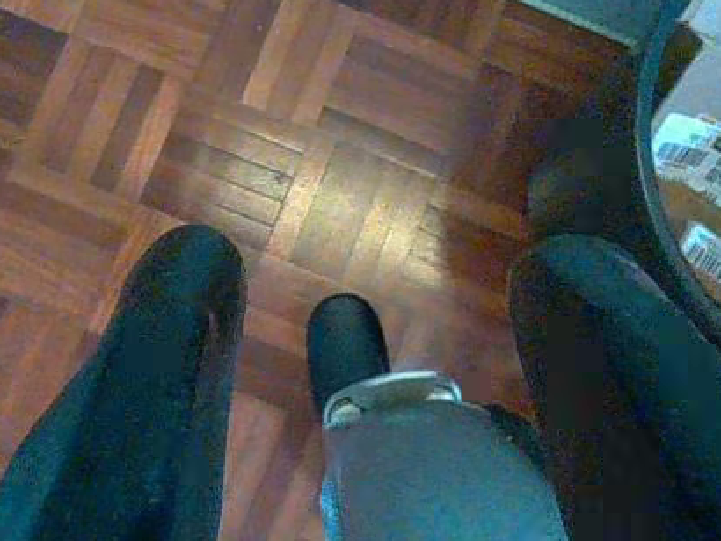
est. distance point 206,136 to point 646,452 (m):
0.63
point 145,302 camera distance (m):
0.08
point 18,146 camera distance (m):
0.64
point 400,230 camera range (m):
0.67
